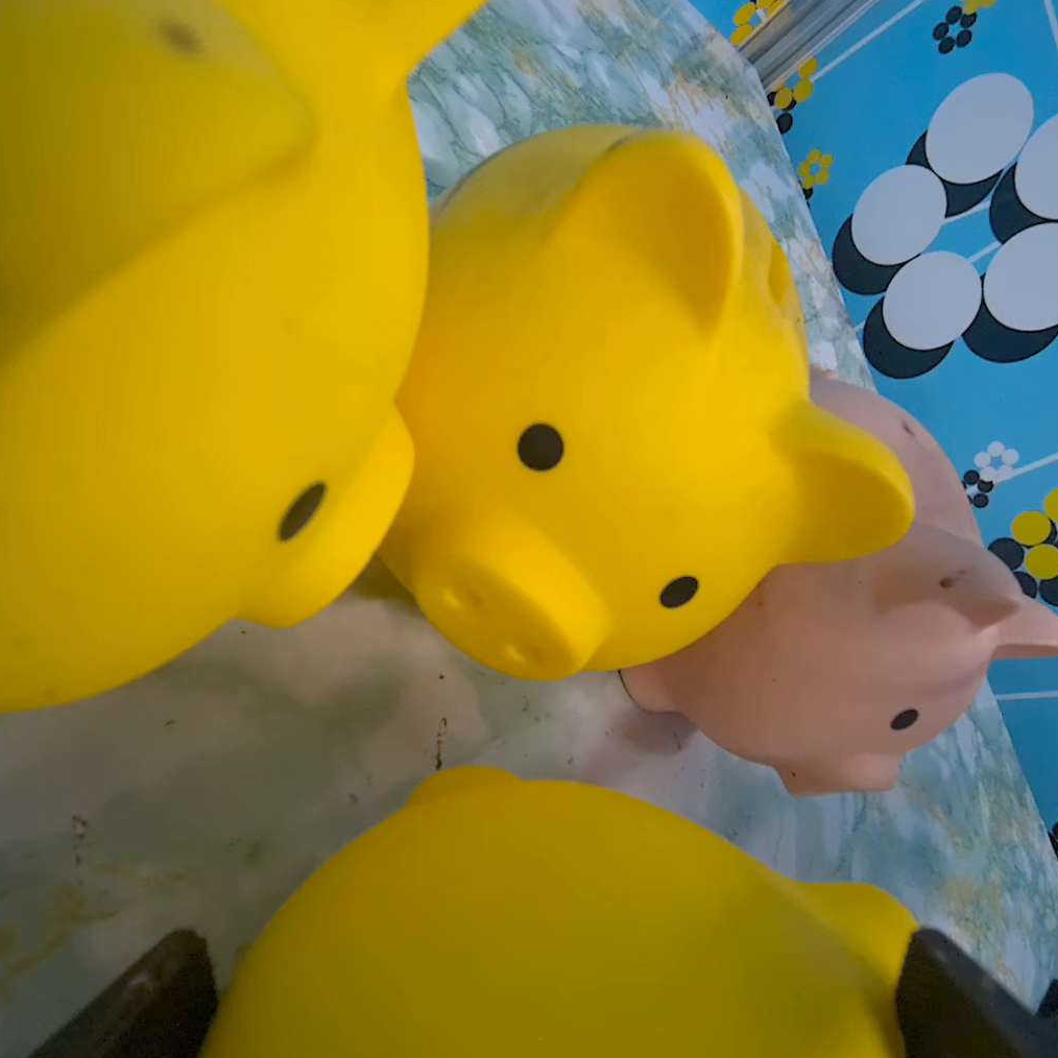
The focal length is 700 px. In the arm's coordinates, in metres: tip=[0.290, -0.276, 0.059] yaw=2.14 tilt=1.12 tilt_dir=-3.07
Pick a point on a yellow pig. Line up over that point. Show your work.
Yellow pig: pixel (633, 464)
Spot straight below the gripper: (538, 971)
Offset right in the image ~ 0.008 m
Offset up in the image ~ 0.073 m
Image right, in the arm's axes = (cos(yaw), sin(yaw)) = (cos(2.14), sin(2.14)) = (-0.539, 0.842)
Image up, in the arm's axes = (-sin(yaw), cos(yaw)) = (-0.842, -0.539)
Move = offset right * image right + offset up * image up = 0.008 * (-0.539, 0.842) + 0.073 * (-0.842, -0.539) = (-0.066, -0.033) m
Target = tip + move = (0.290, -0.276) + (-0.066, -0.033) = (0.224, -0.309) m
Length of the move = sqrt((-0.066)**2 + (-0.033)**2) = 0.074 m
Already lined up (within 0.02 m)? 0.074 >= 0.02, so no
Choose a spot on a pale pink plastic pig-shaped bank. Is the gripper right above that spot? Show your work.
Pale pink plastic pig-shaped bank: pixel (835, 673)
Spot straight below the gripper: (538, 971)
Offset right in the image ~ 0.099 m
Offset up in the image ~ 0.060 m
Image right, in the arm's axes = (cos(yaw), sin(yaw)) = (cos(2.14), sin(2.14)) = (-0.539, 0.842)
Image up, in the arm's axes = (-sin(yaw), cos(yaw)) = (-0.842, -0.539)
Move = offset right * image right + offset up * image up = 0.099 * (-0.539, 0.842) + 0.060 * (-0.842, -0.539) = (-0.104, 0.051) m
Target = tip + move = (0.290, -0.276) + (-0.104, 0.051) = (0.186, -0.225) m
Length of the move = sqrt((-0.104)**2 + 0.051**2) = 0.116 m
Lined up (within 0.02 m)? 0.116 >= 0.02, so no
